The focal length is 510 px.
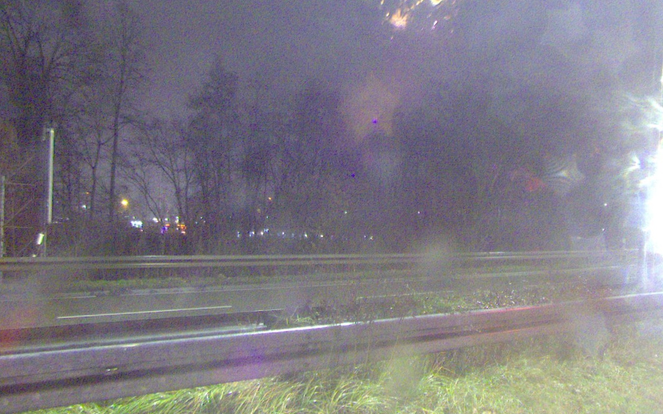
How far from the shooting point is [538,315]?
15.7 feet

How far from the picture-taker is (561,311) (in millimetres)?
5014

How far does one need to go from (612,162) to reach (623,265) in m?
36.3

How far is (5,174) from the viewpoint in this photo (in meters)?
12.2

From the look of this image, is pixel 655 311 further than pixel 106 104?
No

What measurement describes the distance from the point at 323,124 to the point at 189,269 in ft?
99.9

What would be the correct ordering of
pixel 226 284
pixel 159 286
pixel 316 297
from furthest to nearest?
pixel 226 284 > pixel 159 286 > pixel 316 297

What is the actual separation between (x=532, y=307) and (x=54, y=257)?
11175 millimetres

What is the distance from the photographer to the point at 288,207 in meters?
22.0

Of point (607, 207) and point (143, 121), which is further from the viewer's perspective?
point (143, 121)

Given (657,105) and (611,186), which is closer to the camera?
(657,105)

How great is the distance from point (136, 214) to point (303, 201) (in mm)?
8788

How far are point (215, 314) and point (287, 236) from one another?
1291 cm

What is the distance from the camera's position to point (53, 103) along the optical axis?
111ft

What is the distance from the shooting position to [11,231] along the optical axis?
1270 centimetres

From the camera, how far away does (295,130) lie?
3872 centimetres

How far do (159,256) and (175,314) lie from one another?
5.78m

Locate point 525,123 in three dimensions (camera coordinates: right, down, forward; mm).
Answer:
(9363, -3885, 24889)

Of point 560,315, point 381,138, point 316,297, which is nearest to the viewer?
point 316,297

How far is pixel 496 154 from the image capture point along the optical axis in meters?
27.0

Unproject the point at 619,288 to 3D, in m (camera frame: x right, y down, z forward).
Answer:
(3.28, 0.90, 5.81)

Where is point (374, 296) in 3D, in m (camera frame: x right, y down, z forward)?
(0.36, 0.73, 4.31)

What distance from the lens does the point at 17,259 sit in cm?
1168
